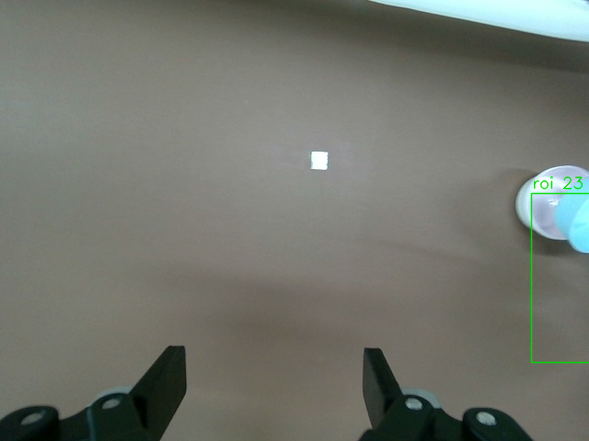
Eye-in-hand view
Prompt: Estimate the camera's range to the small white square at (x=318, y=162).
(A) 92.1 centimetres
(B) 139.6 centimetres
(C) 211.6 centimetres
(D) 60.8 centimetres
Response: D

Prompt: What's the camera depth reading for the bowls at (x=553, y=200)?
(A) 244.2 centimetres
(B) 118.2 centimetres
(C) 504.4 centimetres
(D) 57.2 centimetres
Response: D

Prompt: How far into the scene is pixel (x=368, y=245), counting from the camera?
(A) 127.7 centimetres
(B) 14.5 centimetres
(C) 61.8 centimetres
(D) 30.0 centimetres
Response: C

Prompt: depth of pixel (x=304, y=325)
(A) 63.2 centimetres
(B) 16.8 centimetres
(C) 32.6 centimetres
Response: A

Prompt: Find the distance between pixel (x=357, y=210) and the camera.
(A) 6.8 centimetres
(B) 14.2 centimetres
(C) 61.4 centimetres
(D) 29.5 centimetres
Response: C

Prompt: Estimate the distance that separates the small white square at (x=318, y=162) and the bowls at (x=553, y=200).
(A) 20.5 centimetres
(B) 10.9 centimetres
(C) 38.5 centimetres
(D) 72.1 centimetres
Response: C

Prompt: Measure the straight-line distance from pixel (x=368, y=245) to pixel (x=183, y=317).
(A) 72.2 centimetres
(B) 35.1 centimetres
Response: B

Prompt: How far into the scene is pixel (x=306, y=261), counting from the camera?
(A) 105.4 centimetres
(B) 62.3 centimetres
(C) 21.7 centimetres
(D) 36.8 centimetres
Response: B

